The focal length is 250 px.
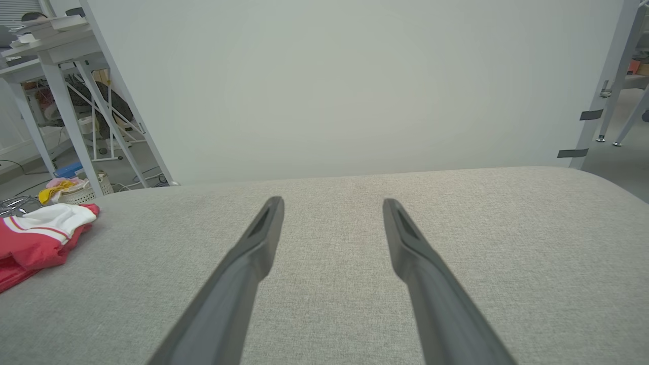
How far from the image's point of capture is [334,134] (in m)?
0.67

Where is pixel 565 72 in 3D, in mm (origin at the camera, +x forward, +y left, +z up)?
(502, -512, 231)

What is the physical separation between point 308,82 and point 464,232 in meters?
0.48

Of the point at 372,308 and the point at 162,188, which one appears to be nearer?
the point at 372,308

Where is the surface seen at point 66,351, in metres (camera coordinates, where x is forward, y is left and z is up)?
(0.232, 0.260, -0.172)

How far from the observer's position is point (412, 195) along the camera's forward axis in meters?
0.38

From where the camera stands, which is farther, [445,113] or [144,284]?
[445,113]

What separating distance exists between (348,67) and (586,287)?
1.781ft

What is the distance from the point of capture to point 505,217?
1.010 ft

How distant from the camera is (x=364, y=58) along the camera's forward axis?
0.56 metres

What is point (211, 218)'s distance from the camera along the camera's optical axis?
391 millimetres

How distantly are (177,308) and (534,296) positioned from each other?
34.5 cm

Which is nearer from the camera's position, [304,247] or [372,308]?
[372,308]

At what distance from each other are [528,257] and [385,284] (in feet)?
0.50

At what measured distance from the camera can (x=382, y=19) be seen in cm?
51.5

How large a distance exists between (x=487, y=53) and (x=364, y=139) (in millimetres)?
320

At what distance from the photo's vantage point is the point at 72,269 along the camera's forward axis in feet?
1.10

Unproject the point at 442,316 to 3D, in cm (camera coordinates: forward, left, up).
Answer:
(6.1, -2.9, -3.3)

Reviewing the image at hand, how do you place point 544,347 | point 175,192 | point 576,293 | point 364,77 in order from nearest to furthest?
point 544,347
point 576,293
point 175,192
point 364,77

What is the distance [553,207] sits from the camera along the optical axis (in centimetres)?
31.4

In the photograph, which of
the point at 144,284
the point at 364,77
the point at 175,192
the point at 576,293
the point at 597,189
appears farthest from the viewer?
the point at 364,77

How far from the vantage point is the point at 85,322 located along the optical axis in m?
0.26

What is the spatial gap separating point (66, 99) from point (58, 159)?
1906mm
